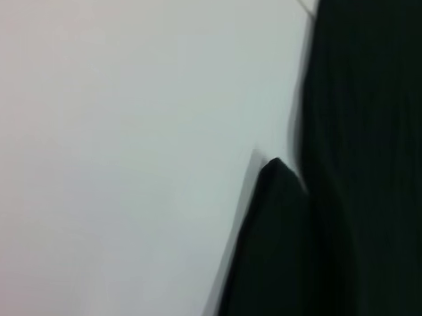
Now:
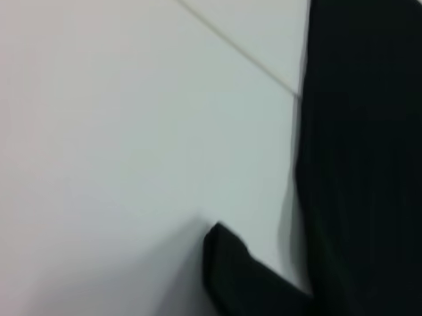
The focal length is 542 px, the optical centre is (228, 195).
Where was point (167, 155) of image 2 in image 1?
[179, 28]
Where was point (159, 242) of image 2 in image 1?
[163, 112]
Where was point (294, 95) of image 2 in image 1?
[309, 12]
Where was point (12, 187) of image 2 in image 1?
[16, 9]
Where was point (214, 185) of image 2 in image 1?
[223, 73]
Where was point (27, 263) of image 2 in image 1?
[24, 92]
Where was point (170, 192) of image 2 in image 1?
[179, 66]
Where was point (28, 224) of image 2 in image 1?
[30, 52]
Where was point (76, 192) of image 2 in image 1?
[83, 35]
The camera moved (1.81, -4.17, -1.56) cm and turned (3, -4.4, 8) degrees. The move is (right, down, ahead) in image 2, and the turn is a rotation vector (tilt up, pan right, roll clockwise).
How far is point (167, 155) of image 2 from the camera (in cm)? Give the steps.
Match in image 1: (179, 28)
Lens distortion: small
Without the rotation = (179, 28) rotated by (-3, 4.4, -8) degrees = (201, 65)
Shift in y = 65 - 155 = -90 px
Pixels from centre = 65 - 195 = -130 px
Depth = (focal length * move down - pixels from centre * move ahead) / shift = (542 * (-4.17) - (-130) * (-1.56)) / (-90) = (-2260.14 - 202.8) / (-90) = -2462.94 / (-90) = 27.4 cm
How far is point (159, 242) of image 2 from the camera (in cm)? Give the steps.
Match in image 1: (163, 112)
Lens distortion: small
Without the rotation = (163, 112) rotated by (-3, 4.4, -8) degrees = (196, 148)
Shift in y = 148 - 242 = -94 px
Pixels from centre = 148 - 195 = -47 px
Depth = (focal length * move down - pixels from centre * move ahead) / shift = (542 * (-4.17) - (-47) * (-1.56)) / (-94) = (-2260.14 - 73.32) / (-94) = -2333.46 / (-94) = 24.8 cm
